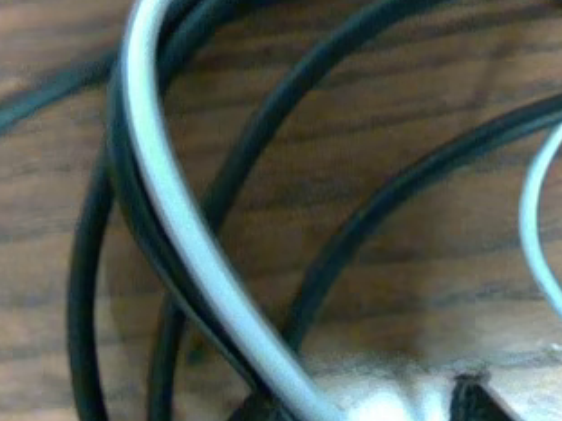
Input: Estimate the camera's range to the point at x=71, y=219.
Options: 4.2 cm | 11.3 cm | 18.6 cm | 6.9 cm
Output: 11.3 cm
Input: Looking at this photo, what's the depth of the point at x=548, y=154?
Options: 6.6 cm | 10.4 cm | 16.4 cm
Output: 10.4 cm
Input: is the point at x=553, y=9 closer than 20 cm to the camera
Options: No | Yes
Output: Yes
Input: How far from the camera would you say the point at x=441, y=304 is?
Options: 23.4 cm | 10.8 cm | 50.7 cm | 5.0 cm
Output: 10.8 cm
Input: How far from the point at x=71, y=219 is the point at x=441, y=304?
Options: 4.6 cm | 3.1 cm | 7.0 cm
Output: 7.0 cm
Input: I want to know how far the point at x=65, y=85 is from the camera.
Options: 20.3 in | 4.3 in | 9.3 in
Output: 4.3 in
